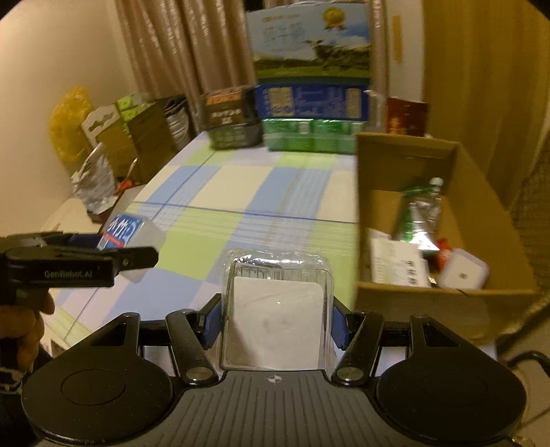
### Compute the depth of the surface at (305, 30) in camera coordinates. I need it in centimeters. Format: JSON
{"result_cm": 41.4}

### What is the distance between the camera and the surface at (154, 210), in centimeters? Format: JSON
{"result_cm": 57.7}

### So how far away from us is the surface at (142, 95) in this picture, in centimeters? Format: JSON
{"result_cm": 128.7}

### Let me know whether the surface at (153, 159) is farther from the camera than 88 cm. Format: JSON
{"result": true}

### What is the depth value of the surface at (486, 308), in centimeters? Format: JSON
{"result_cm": 18.7}

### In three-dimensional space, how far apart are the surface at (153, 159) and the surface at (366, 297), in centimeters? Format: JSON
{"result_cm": 143.4}

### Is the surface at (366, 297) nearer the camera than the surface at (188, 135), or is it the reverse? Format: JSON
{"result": "surface at (366, 297)"}

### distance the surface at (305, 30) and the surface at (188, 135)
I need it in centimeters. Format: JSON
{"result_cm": 148.0}

